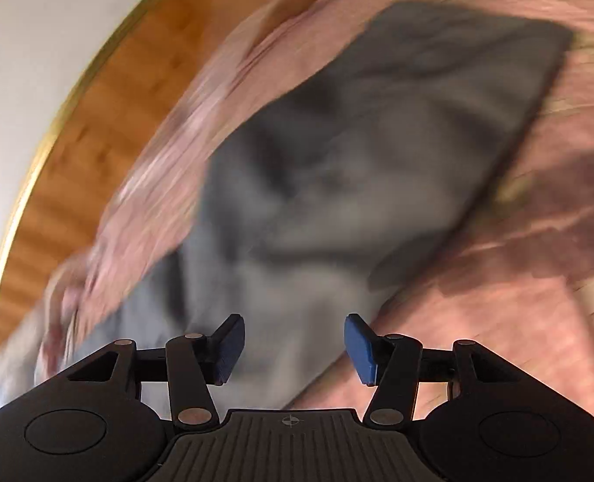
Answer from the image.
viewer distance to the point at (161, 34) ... 40.5 cm
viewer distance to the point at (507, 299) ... 13.9 cm
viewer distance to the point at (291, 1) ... 43.1 cm
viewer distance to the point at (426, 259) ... 17.6 cm
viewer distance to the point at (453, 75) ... 21.1 cm
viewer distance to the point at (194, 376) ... 7.2 cm
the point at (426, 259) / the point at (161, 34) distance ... 49.8 cm
